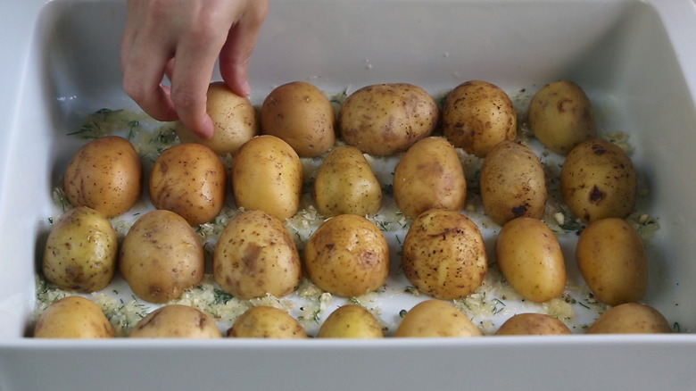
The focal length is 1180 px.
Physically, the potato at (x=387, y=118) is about 57 millimeters in length.
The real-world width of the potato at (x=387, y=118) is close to 40 millimeters.
